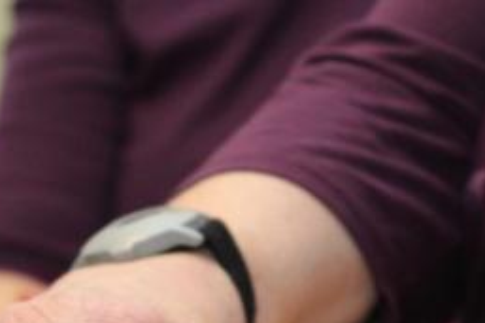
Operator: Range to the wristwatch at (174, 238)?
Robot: 86.1 centimeters
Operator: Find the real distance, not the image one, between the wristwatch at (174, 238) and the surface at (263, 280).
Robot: 4.3 centimeters
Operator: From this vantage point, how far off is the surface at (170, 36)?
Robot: 125.1 centimeters
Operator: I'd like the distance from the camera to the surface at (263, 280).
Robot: 89.0 centimeters
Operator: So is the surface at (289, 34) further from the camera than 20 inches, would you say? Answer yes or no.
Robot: Yes
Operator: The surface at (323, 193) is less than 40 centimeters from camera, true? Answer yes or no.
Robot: No
